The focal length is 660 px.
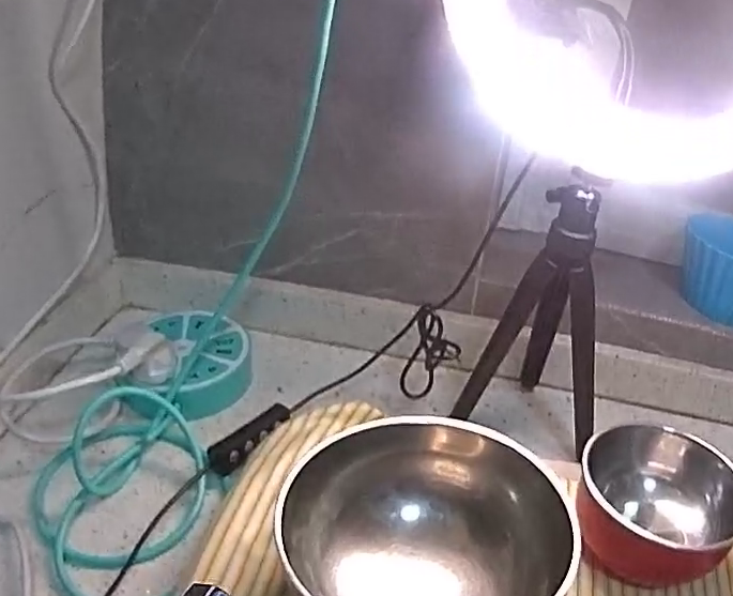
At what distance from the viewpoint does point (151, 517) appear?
0.414 m

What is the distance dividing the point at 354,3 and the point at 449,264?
229 mm

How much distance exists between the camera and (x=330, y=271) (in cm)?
58.4

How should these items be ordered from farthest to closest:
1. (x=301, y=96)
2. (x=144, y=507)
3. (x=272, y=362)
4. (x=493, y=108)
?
(x=272, y=362) → (x=301, y=96) → (x=144, y=507) → (x=493, y=108)

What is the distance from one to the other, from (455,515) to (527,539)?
4.3cm

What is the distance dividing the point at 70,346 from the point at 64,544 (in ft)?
0.583

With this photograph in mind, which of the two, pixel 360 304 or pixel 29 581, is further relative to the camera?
pixel 360 304

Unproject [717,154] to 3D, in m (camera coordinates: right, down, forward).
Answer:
(0.212, -0.097, 0.363)

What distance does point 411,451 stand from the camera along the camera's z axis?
0.352 metres

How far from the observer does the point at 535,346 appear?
517mm

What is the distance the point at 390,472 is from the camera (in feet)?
1.141

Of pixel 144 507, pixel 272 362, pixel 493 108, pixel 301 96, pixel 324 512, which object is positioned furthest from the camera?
pixel 272 362

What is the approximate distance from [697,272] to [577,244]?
0.595ft

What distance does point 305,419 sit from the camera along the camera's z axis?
0.458m

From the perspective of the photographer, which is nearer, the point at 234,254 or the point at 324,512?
the point at 324,512

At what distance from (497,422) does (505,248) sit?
0.170 metres

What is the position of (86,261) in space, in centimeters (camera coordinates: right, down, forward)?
(-26.2, -4.1, 57.7)

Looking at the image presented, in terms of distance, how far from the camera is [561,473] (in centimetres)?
46.1

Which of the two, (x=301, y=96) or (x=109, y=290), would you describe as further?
(x=109, y=290)

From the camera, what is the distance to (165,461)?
0.461m

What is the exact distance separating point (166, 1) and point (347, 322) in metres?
0.327

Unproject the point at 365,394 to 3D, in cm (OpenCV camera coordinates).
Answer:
(-0.1, 7.9, 54.2)

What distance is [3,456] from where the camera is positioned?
452 mm
